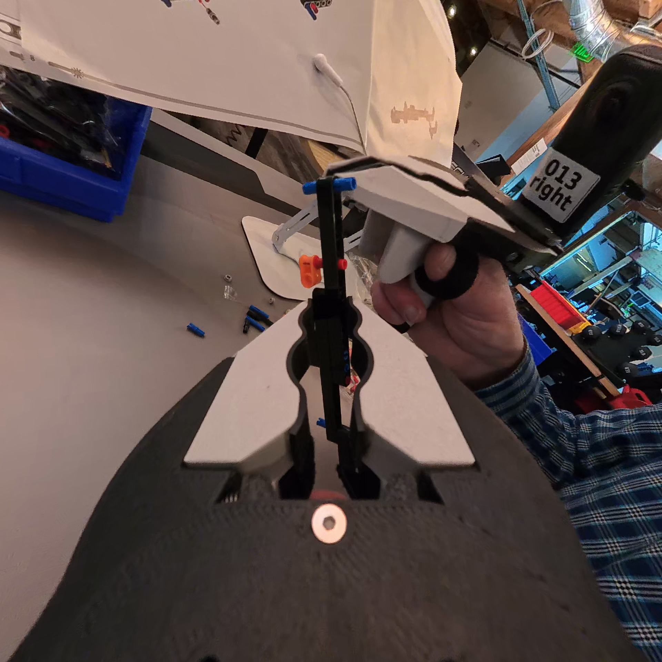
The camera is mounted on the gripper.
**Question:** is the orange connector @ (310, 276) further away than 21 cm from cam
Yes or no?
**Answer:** No.

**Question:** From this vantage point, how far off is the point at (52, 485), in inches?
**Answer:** 5.9 in.

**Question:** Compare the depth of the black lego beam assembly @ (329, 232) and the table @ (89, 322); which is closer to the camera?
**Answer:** The black lego beam assembly.

